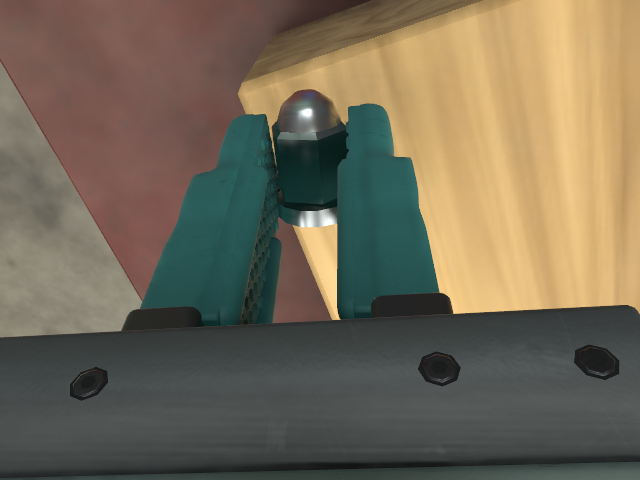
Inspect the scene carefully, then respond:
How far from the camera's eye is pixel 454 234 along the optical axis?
0.202 metres

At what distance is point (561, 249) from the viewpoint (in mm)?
204

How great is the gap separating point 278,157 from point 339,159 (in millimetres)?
16

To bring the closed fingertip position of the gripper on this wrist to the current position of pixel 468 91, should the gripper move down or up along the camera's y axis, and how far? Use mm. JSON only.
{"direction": "up", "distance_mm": 24}

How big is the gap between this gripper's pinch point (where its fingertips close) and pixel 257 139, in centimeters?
2.4

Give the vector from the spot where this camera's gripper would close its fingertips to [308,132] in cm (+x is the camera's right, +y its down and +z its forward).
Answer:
(-0.1, -0.2, -1.9)

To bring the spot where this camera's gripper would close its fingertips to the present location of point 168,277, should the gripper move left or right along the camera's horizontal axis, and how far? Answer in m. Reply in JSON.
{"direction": "left", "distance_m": 0.025}

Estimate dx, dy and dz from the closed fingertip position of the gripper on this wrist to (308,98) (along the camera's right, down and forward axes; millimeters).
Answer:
(-1, -11, -18)

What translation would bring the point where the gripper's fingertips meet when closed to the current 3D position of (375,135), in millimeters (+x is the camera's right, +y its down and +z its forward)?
(16, 0, -25)

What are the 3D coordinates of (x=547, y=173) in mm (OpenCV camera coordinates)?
(82, -24, 187)

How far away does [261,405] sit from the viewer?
0.060 m

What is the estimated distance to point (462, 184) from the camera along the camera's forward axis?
0.627 feet

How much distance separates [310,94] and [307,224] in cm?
3.4

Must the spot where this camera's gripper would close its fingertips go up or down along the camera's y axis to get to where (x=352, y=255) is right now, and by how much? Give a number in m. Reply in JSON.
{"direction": "down", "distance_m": 0.028}

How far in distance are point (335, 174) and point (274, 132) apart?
2.0 cm

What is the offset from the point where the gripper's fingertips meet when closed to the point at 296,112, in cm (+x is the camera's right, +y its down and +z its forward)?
(-0.4, -0.7, -1.9)

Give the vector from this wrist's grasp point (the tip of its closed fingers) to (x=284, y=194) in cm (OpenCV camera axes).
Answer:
(-0.8, 1.3, -0.8)

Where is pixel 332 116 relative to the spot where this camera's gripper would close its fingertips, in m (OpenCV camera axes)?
(0.005, -0.007, -0.016)

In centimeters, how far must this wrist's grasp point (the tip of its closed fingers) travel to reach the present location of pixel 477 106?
6.3

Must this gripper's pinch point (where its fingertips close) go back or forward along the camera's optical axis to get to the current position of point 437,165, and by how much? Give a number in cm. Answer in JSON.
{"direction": "forward", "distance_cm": 3.6}
